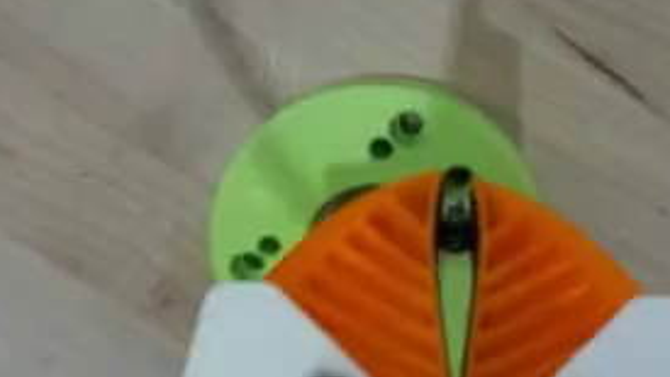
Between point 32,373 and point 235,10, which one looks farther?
point 32,373

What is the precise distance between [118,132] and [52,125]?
18 millimetres

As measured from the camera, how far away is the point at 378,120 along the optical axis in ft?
0.754

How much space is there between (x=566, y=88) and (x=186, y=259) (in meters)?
0.119

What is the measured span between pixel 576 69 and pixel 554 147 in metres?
0.022

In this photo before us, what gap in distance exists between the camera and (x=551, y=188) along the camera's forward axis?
0.246m

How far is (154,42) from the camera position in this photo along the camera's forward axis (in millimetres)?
247

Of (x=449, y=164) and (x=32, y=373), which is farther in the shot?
(x=32, y=373)

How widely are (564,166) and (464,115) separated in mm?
36

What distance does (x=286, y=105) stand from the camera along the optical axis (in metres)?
0.247

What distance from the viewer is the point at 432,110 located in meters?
0.228

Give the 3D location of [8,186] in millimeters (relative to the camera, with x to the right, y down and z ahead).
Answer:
(-92, -1, 264)

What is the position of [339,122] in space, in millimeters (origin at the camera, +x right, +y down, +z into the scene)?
(2, -17, 230)

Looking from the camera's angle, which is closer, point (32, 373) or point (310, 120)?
point (310, 120)

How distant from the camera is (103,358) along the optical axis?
27.8 centimetres

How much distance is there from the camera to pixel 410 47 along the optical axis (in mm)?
239

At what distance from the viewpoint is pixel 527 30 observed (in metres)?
0.233

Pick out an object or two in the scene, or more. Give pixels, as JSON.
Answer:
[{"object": "small dark screw", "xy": [456, 210]}]
